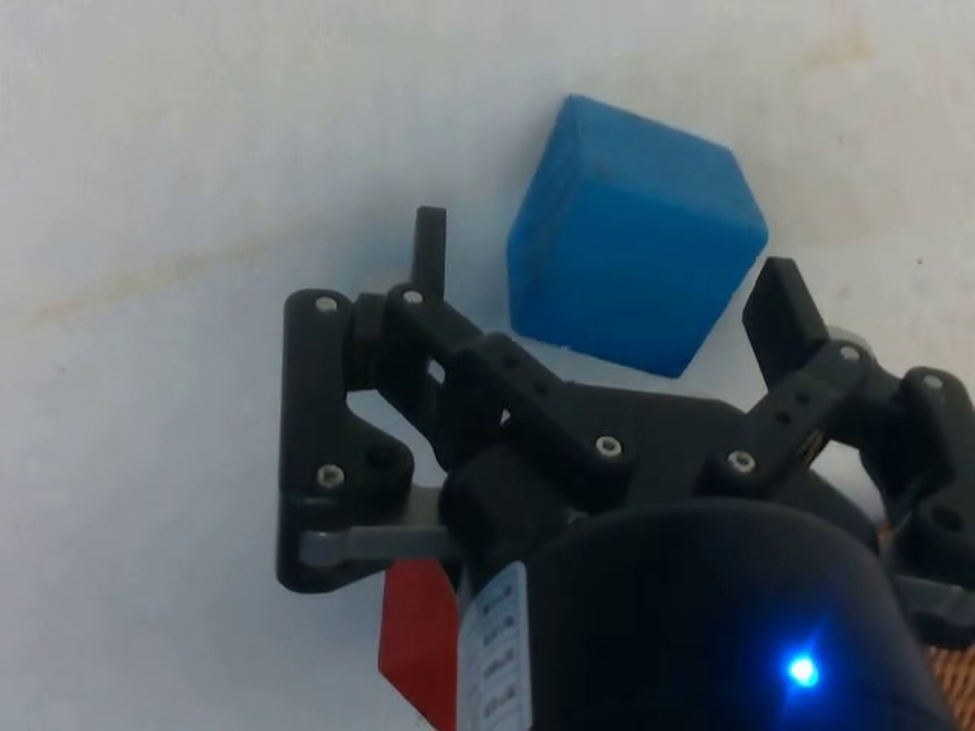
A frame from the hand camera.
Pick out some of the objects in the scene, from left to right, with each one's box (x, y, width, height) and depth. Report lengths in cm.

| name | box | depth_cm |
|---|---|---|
| red block | [379, 560, 80, 171] | 32.7 |
| blue cube | [507, 96, 261, 282] | 22.0 |

